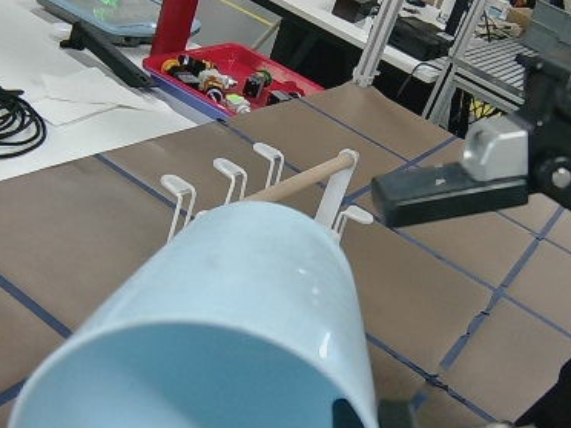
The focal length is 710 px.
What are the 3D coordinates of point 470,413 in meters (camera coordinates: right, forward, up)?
(0.181, 0.694, -0.195)

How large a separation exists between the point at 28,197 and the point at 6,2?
31.23 inches

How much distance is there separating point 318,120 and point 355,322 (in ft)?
3.402

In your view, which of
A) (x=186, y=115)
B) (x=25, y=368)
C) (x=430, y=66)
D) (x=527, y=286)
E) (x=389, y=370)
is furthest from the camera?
(x=430, y=66)

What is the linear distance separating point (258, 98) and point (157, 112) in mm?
242

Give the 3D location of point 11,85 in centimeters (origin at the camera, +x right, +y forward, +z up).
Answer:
(-42.1, 111.6, 19.9)

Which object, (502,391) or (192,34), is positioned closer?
(502,391)

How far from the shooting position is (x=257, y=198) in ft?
1.818

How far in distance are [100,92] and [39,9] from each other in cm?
34.7

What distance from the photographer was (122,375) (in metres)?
0.193

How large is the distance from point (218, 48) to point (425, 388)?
95.4 centimetres

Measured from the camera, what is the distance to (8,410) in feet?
1.760

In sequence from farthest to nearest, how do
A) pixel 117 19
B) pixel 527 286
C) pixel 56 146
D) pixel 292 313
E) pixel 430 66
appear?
pixel 430 66, pixel 117 19, pixel 56 146, pixel 527 286, pixel 292 313

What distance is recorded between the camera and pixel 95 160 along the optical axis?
86.3 cm

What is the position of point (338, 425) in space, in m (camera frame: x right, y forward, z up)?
(0.011, 0.148, -0.043)

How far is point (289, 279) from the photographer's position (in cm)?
16.9

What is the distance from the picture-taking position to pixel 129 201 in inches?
32.01

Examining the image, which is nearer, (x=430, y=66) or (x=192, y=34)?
(x=192, y=34)

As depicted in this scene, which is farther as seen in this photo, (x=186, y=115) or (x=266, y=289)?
(x=186, y=115)

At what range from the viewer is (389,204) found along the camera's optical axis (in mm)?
175

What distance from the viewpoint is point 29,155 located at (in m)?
0.969

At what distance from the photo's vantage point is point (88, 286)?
0.673m

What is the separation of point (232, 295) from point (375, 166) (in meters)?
0.977
